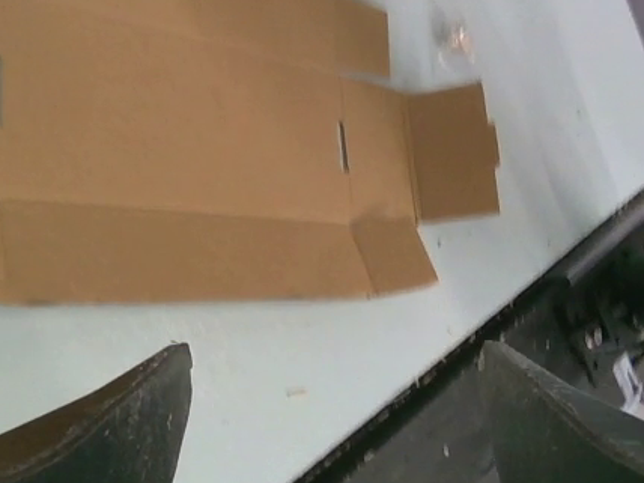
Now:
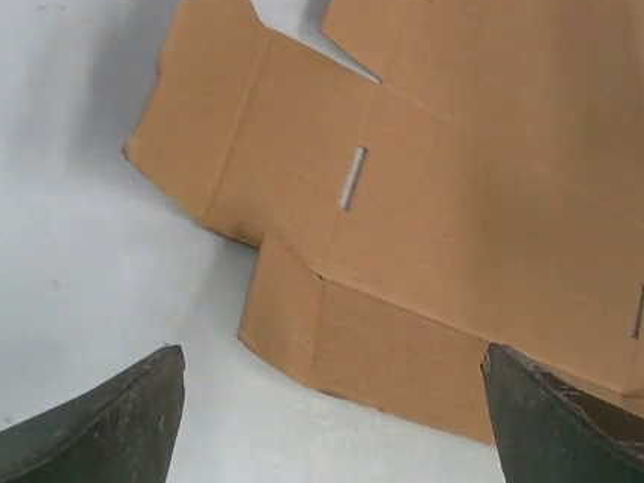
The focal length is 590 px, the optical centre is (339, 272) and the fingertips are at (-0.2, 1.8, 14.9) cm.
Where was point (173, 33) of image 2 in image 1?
out of view
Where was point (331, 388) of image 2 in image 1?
[37, 299]
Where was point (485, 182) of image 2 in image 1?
[149, 63]
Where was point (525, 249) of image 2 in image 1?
[214, 117]
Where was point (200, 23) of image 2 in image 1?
out of view
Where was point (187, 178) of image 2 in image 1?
out of view
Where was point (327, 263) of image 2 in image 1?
out of view
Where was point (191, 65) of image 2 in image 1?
out of view
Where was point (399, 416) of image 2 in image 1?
[124, 302]
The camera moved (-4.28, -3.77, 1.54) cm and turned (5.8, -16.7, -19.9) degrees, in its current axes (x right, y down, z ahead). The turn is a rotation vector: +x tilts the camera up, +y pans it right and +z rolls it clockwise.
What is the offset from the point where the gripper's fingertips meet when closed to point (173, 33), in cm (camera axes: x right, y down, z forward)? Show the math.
In image 1: out of view, so can't triangulate
Depth ~ 18.0 cm
Right of the camera = (x - centre x) * depth / focal length = (173 - 339) * 18.0 / 590 = -5.1 cm
Down from the camera = (y - centre y) * depth / focal length = (33 - 272) * 18.0 / 590 = -7.3 cm
From the fingertips = (right, down, depth) - fingertips = (-5.1, -7.3, 18.0) - (-0.2, 1.8, 14.9) = (-4.9, -9.1, 3.1) cm
Would closing now pinch that exact spot? no
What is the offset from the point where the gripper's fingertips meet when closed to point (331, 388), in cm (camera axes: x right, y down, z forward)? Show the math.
In image 1: (37, 299)
Lens distortion: small
Corrected for the turn = (37, 299) rotated by (-5.8, 16.7, 19.9) degrees = (225, 286)
Shift in x = 225 - 331 = -106 px
Pixels from centre = 225 - 339 = -114 px
Depth = (focal length * move right - pixels from centre * move ahead) / shift = (590 * (-4.28) - (-114) * 1.54) / (-106) = (-2525.2 - (-175.56)) / (-106) = -2349.64 / (-106) = 22.2 cm
Right of the camera = (x - centre x) * depth / focal length = (331 - 339) * 22.2 / 590 = -0.3 cm
Down from the camera = (y - centre y) * depth / focal length = (388 - 272) * 22.2 / 590 = 4.4 cm
From the fingertips = (right, down, depth) - fingertips = (-0.3, 4.4, 22.2) - (-0.2, 1.8, 14.9) = (-0.1, 2.6, 7.3) cm
Would closing now pinch that exact spot? no
